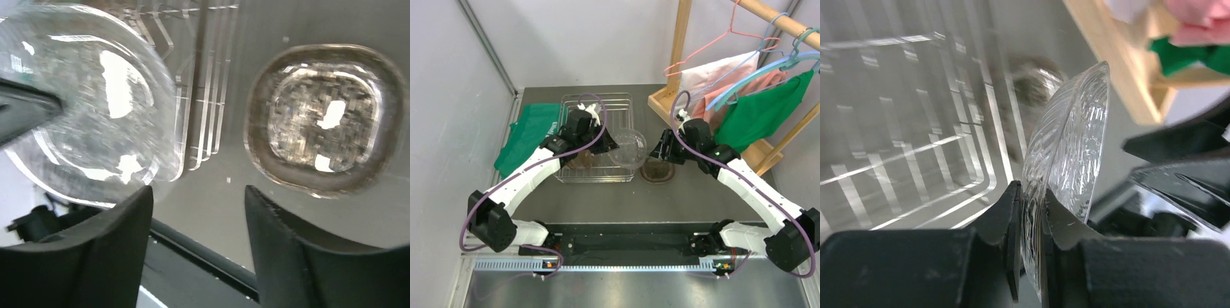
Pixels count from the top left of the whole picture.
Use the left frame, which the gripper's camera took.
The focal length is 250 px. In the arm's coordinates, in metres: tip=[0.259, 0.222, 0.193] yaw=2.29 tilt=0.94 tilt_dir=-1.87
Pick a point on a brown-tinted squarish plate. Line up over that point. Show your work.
Brown-tinted squarish plate: pixel (324, 119)
Where the gripper would land: (287, 160)
Offset right in the picture: about 0.037 m
Offset up in the picture: about 0.046 m
Picture right, in the arm's axes = (cos(yaw), sin(yaw)) = (cos(2.29), sin(2.29)) = (-0.659, 0.752)
Picture up, in the arm's axes = (-sin(yaw), cos(yaw)) = (-0.752, -0.659)
Move = offset right * picture right + offset up * picture up = 0.037 * (-0.659, 0.752) + 0.046 * (-0.752, -0.659) = (-0.059, -0.002) m
Goal = tip + move = (0.259, 0.222) + (-0.059, -0.002) = (0.200, 0.220) m
Length of the move = sqrt((-0.059)^2 + (-0.002)^2) = 0.059 m
Lined up before moving (within 0.02 m)? 0.059 >= 0.02, so no
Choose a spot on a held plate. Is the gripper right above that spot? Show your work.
Held plate: pixel (90, 109)
Where the gripper would land: (287, 160)
Offset right in the picture: about -0.076 m
Offset up in the picture: about 0.048 m
Picture right, in the arm's axes = (cos(yaw), sin(yaw)) = (cos(2.29), sin(2.29)) = (-0.659, 0.752)
Picture up, in the arm's axes = (-sin(yaw), cos(yaw)) = (-0.752, -0.659)
Move = offset right * picture right + offset up * picture up = -0.076 * (-0.659, 0.752) + 0.048 * (-0.752, -0.659) = (0.014, -0.089) m
Goal = tip + move = (0.259, 0.222) + (0.014, -0.089) = (0.273, 0.133) m
Length of the move = sqrt(0.014^2 + (-0.089)^2) = 0.090 m
Lined up (within 0.02 m)? 0.090 >= 0.02, so no
